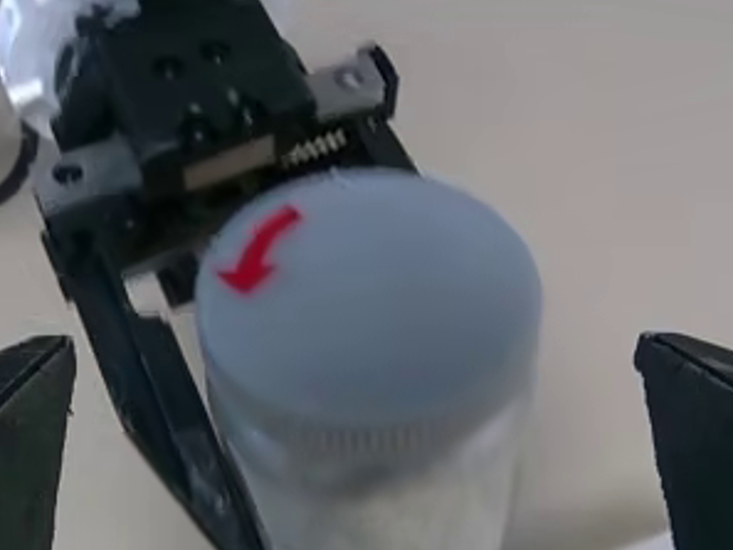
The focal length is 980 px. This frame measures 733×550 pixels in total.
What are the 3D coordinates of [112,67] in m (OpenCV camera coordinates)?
(-0.051, -0.042, 0.195)

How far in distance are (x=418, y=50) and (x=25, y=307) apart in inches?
9.48

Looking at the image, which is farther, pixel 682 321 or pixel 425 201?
pixel 682 321

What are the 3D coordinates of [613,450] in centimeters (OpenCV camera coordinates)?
(8.2, 5.9, 33.4)

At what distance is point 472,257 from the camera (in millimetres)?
154

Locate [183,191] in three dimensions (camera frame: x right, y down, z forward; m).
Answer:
(-0.037, -0.017, 0.198)

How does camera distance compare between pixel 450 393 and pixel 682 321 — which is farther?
pixel 682 321

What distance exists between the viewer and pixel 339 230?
0.158 metres

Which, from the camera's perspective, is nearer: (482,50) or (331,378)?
(331,378)

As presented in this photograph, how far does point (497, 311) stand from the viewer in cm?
15.0

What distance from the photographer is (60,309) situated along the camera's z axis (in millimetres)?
380

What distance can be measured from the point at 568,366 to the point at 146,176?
21.4cm

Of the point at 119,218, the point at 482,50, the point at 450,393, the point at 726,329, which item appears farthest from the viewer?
the point at 482,50

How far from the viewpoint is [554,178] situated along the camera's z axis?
0.433 meters

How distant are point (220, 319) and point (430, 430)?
1.44 inches

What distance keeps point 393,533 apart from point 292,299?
0.147 ft

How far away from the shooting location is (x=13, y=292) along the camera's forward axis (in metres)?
0.389

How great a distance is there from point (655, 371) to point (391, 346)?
0.132 ft

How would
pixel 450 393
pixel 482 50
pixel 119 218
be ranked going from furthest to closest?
pixel 482 50, pixel 119 218, pixel 450 393

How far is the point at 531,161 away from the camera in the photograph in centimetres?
44.2

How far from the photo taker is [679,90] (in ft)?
1.559

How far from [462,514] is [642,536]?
0.540 feet

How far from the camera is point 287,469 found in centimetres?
15.4
